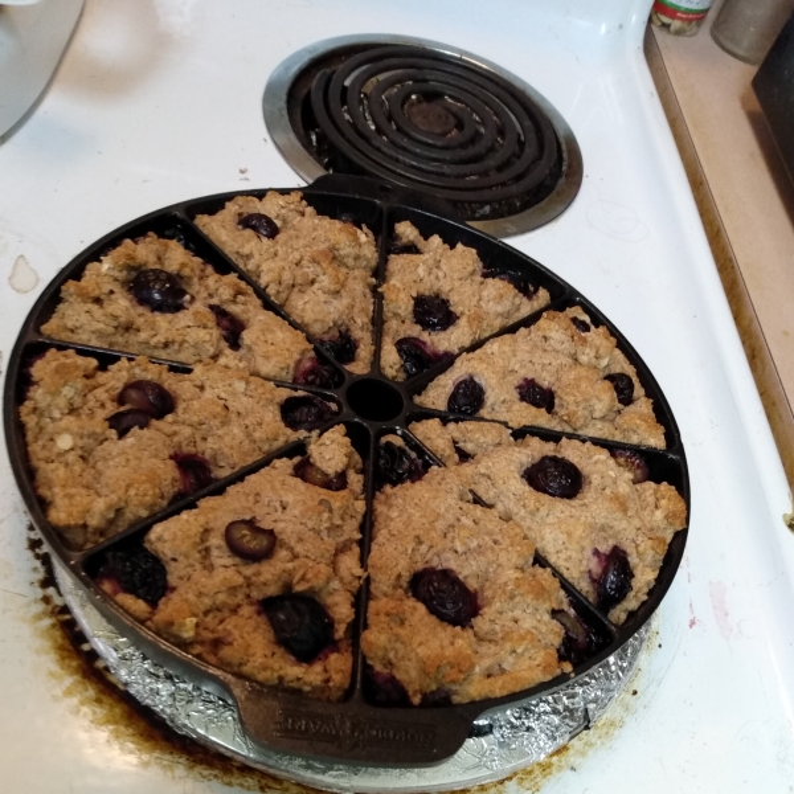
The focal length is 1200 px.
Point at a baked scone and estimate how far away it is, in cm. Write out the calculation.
Position in the image: (144, 434)
Edges: (28, 453), (330, 405)
Size in the image = sqrt((330 - 28)**2 + (453 - 405)**2) = 306 px
Real size ~ 10.2 cm
Depth = focal length * real size / size in the image = 1200 * 10.2 / 306 = 40.0 cm
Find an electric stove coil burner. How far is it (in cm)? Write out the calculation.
Position in the image: (426, 127)
Edges: (270, 80), (580, 177)
Size in the image = sqrt((580 - 270)**2 + (177 - 80)**2) = 325 px
Real size ~ 15.7 cm
Depth = focal length * real size / size in the image = 1200 * 15.7 / 325 = 58.0 cm
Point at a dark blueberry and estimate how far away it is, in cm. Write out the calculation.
Position in the image: (299, 625)
Edges: (271, 597), (324, 649)
Size in the image = sqrt((324 - 271)**2 + (649 - 597)**2) = 74 px
Real size ~ 2.3 cm
Depth = focal length * real size / size in the image = 1200 * 2.3 / 74 = 37.3 cm
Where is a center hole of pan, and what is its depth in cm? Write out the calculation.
Position in the image: (375, 400)
Edges: (348, 391), (401, 409)
Size in the image = sqrt((401 - 348)**2 + (409 - 391)**2) = 56 px
Real size ~ 2.1 cm
Depth = focal length * real size / size in the image = 1200 * 2.1 / 56 = 45.0 cm
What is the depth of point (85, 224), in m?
0.487
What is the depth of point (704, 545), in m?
0.471
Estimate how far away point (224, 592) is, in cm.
37.2
